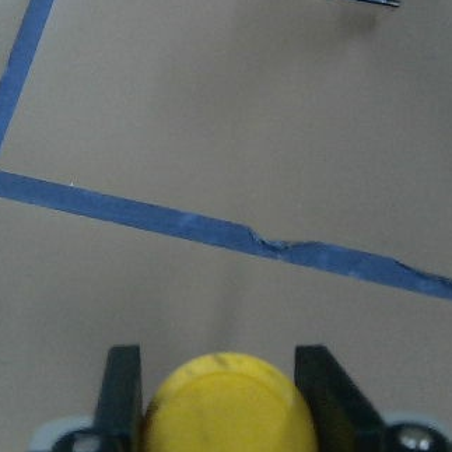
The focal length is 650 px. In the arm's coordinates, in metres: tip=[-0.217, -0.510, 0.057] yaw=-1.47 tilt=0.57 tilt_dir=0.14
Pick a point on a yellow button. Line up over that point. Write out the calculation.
Yellow button: at (227, 420)
Going straight down, the gripper lands at: (220, 385)
Gap right in the image ≈ 0.001 m
Gap up in the image ≈ -0.010 m
Image right, in the arm's axes = (cos(yaw), sin(yaw)) = (cos(-1.47), sin(-1.47)) = (0.101, -0.995)
Image up, in the arm's axes = (-sin(yaw), cos(yaw)) = (0.995, 0.101)
Move = gap right × image right + gap up × image up = 0.001 × (0.101, -0.995) + (-0.010) × (0.995, 0.101) = (-0.010, -0.002) m
New position = tip + move = (-0.217, -0.510) + (-0.010, -0.002) = (-0.227, -0.512) m
Distance to move = √((-0.010)² + (-0.002)²) = 0.010 m
Lined up before the move (within 0.02 m)? 0.010 < 0.02, so yes
